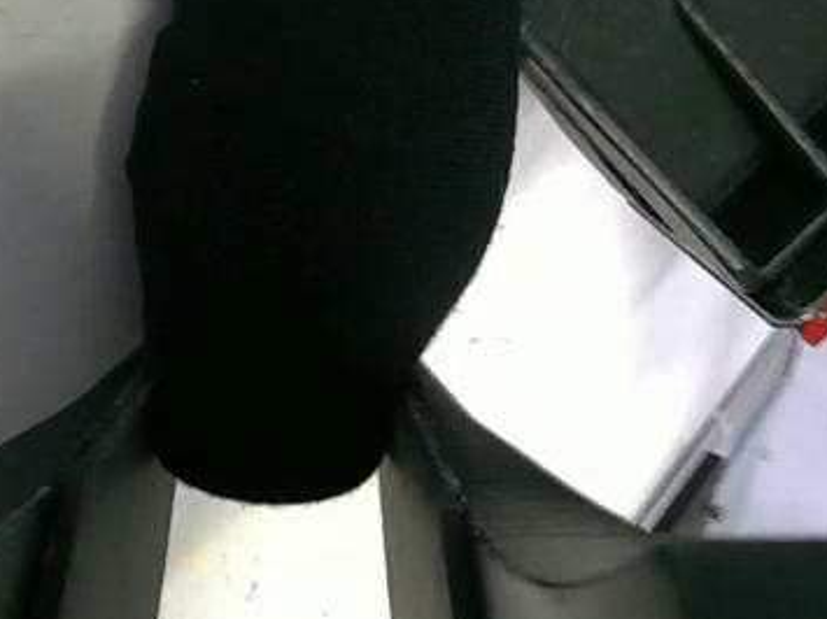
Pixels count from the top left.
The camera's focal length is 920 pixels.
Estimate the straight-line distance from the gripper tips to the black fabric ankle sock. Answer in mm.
about 43 mm
